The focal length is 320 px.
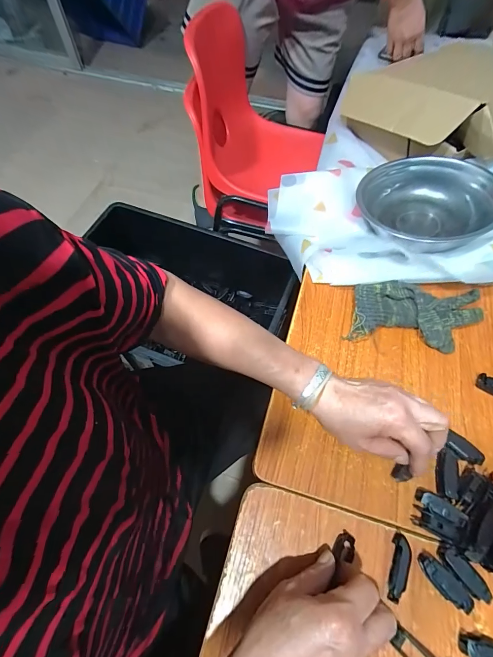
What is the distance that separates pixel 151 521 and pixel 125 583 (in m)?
0.06

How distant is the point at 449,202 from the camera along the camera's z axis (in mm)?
532

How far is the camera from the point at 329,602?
24.5 cm

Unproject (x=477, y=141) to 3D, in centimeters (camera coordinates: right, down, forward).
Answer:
(35.2, -28.6, 48.8)

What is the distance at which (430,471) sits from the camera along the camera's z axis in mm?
362

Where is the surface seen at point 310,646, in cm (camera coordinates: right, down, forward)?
(4.5, 22.6, 22.8)

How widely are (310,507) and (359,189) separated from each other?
0.47 metres

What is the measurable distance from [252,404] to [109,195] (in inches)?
53.74

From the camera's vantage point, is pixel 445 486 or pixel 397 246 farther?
pixel 397 246

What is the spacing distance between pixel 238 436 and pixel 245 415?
3.2 cm

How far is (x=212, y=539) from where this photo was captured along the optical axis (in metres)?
0.74

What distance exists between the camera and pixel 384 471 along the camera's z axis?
36.0cm

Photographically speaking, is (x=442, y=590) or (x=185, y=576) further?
(x=185, y=576)

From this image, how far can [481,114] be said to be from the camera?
465 mm

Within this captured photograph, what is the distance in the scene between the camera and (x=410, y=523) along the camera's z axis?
335mm

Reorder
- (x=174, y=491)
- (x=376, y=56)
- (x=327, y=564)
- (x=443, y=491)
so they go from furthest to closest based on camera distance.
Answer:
1. (x=376, y=56)
2. (x=174, y=491)
3. (x=443, y=491)
4. (x=327, y=564)

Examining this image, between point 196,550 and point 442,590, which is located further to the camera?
point 196,550

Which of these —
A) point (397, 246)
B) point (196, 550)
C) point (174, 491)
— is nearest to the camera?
point (174, 491)

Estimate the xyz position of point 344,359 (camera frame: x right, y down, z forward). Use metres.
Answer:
(0.130, 0.042, 0.427)

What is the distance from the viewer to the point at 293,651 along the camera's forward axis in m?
0.23

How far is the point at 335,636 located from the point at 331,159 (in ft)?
2.27

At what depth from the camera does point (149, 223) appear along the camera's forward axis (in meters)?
0.95

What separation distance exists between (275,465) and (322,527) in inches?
2.97
